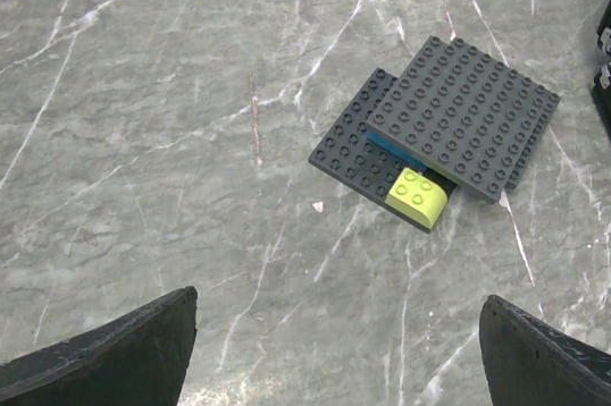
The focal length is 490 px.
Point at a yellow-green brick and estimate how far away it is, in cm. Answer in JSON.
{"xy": [416, 196], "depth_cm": 42.2}
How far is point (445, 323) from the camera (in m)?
0.418
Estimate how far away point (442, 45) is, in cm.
46.3
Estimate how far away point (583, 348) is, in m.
0.100
